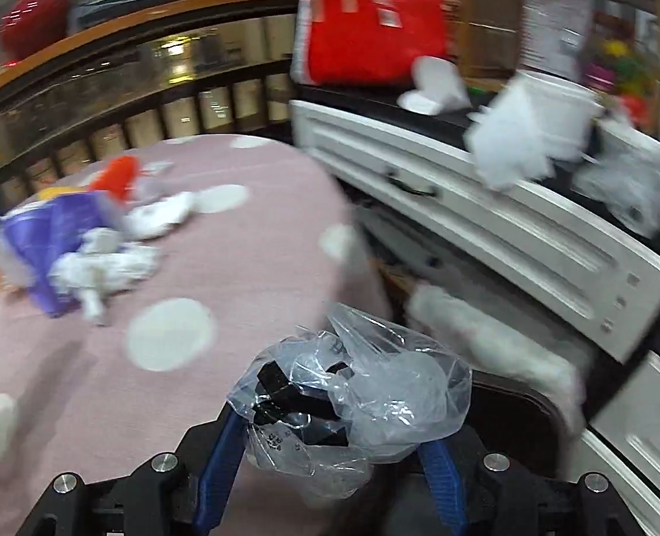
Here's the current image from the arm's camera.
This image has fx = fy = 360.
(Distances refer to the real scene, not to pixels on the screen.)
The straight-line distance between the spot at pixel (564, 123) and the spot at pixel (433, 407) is 407mm.
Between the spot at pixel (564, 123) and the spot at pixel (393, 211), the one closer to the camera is the spot at pixel (564, 123).
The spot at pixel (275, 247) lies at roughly 300mm from the camera.
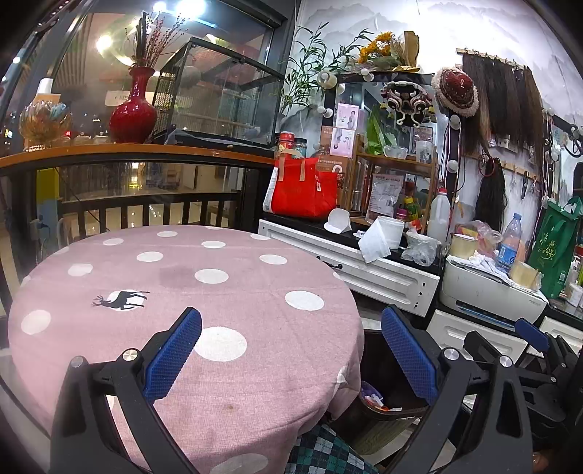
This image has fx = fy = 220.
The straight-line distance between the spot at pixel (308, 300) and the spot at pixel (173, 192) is 1247mm.
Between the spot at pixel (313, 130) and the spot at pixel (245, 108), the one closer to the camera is the spot at pixel (245, 108).
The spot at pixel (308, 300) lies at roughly 401mm from the camera.
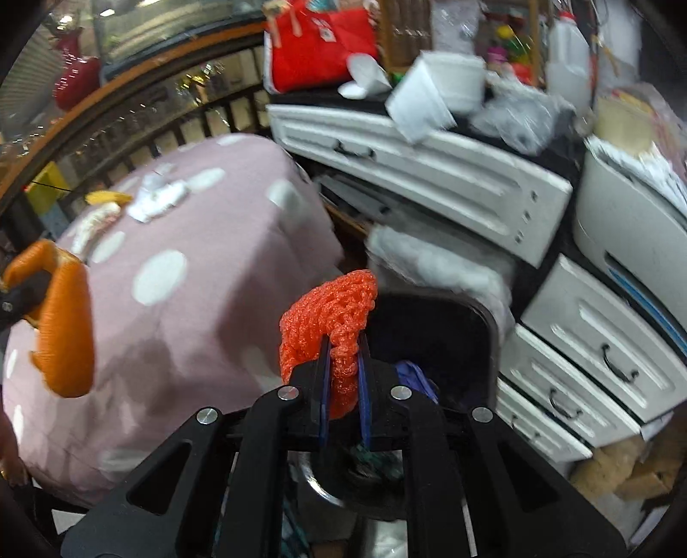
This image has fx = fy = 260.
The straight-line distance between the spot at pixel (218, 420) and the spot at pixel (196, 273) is 176mm.
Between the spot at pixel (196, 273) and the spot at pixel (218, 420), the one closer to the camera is the spot at pixel (218, 420).
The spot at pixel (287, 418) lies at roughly 69mm from the camera.
